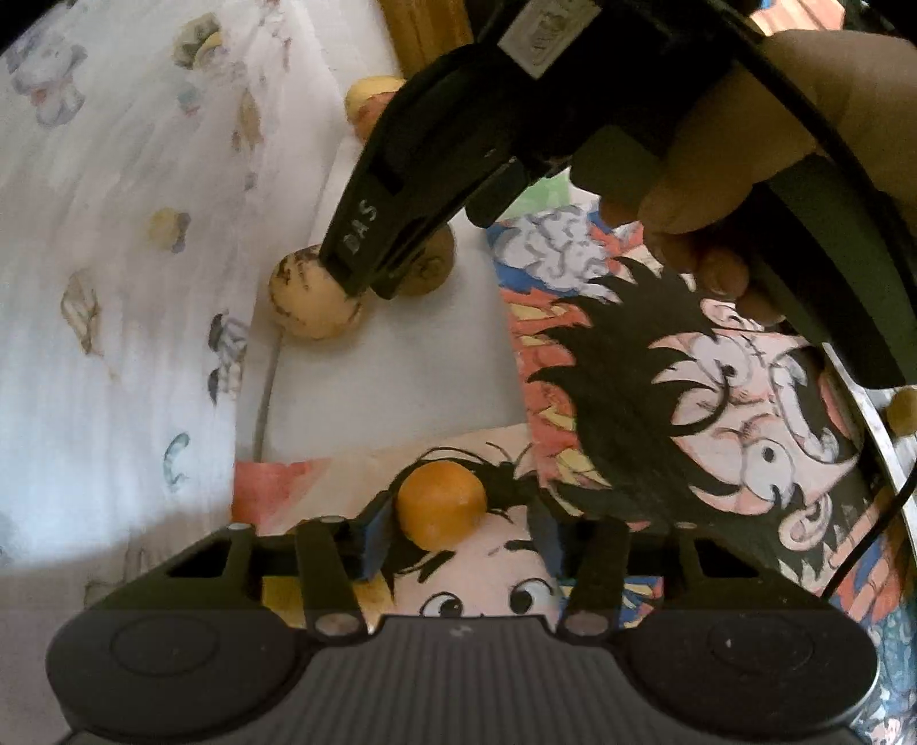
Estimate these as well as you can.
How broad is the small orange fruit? Side to side, the width of the small orange fruit is about 3.5 cm.
